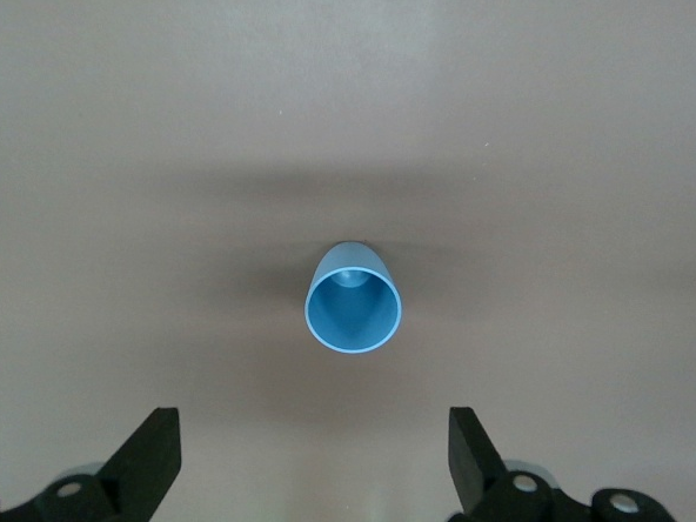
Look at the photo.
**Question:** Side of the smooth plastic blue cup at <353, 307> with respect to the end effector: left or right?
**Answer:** Right

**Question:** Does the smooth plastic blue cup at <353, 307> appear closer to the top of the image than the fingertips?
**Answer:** Yes

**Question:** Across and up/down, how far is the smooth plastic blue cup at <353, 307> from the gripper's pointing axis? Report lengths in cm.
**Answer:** Right: 1.8 centimetres / down: 2.6 centimetres

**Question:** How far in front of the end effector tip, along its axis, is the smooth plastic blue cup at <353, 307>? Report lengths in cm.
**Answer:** Roughly 29.4 centimetres

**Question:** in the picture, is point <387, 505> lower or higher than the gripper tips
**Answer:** Lower

